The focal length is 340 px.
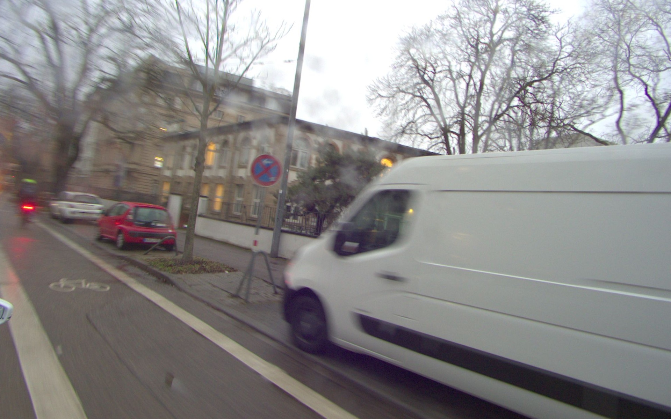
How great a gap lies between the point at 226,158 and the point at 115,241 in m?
17.7

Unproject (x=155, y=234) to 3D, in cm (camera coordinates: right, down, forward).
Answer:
(-574, 49, 1090)

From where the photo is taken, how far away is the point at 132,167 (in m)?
43.5

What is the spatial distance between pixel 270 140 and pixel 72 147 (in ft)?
39.6

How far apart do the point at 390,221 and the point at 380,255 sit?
375 millimetres

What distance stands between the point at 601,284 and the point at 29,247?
11.4 meters

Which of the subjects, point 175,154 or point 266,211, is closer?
point 266,211

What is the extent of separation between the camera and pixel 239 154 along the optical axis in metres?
26.7

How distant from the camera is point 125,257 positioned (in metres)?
9.09

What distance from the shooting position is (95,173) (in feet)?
179

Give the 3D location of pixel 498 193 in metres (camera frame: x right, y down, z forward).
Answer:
(1.43, -0.22, 3.06)

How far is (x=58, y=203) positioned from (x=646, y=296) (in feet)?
70.7

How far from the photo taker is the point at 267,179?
633cm

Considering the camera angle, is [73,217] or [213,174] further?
[213,174]

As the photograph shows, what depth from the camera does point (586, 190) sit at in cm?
266

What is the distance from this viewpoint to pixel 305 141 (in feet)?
79.8

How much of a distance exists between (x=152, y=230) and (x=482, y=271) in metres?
10.5

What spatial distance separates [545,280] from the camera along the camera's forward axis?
2692mm

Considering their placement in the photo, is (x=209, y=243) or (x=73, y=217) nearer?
(x=209, y=243)

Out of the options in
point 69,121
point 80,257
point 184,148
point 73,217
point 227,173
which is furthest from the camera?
point 184,148

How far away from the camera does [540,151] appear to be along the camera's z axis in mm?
2950

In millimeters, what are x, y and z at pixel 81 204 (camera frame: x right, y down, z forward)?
(-12186, -667, 16461)

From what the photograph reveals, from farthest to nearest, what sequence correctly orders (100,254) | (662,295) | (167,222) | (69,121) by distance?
(69,121) → (167,222) → (100,254) → (662,295)
